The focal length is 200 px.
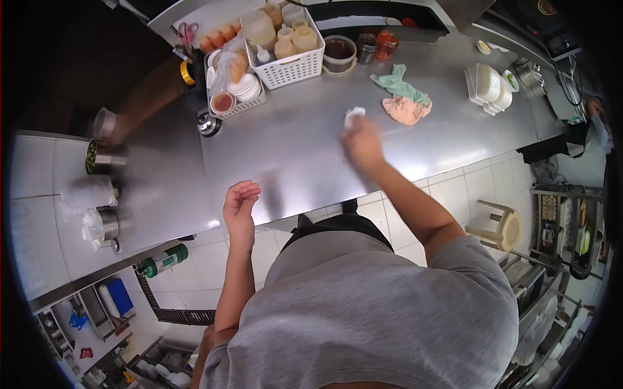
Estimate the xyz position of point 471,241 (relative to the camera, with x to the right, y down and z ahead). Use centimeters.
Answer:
(24.0, 6.4, 22.8)

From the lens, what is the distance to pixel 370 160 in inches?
16.60

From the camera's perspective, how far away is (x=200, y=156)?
1.725ft

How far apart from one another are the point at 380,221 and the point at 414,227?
1.031m

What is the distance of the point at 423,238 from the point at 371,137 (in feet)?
0.807

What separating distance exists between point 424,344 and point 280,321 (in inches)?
5.80

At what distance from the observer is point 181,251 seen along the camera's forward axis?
1.197 meters

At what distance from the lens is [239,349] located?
0.168 meters

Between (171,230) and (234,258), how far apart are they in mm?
431

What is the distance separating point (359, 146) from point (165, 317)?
266.3 centimetres

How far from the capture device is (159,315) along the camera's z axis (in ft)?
5.032

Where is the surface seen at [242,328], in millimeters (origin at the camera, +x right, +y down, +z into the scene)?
(-82, 149, 183)

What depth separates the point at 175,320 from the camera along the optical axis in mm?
1552

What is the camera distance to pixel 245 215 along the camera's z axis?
0.346 metres

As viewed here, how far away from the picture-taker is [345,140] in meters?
0.473

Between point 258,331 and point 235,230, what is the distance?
203mm

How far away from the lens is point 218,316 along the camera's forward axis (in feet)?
1.070

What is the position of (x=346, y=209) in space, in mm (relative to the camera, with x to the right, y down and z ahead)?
(219, 71, 1348)
